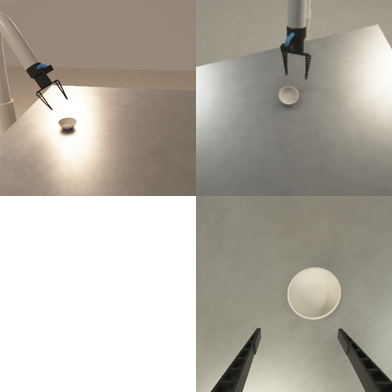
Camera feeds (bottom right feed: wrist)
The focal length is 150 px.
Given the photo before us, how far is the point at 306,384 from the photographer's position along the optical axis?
0.727 feet

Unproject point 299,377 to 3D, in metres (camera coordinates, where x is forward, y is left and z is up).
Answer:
(0.226, -0.009, -0.130)

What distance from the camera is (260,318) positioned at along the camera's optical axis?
268 mm

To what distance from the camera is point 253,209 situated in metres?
0.34

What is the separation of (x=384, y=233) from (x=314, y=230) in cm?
11.7

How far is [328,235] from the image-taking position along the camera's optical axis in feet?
0.88

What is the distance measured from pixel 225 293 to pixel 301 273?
0.570 feet

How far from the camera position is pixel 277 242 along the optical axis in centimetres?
29.6

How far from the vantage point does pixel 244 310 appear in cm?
28.2

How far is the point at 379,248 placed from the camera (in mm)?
237

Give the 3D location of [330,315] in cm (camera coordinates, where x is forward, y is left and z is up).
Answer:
(23.4, -5.8, -3.5)

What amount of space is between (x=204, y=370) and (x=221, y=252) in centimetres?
25.1

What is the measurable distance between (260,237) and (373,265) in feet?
0.74

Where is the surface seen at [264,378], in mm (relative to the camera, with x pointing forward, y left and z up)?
(241, 49, -141)

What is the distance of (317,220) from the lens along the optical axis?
28.1 centimetres

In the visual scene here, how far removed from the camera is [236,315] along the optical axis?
284 mm

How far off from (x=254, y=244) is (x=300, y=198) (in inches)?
5.31
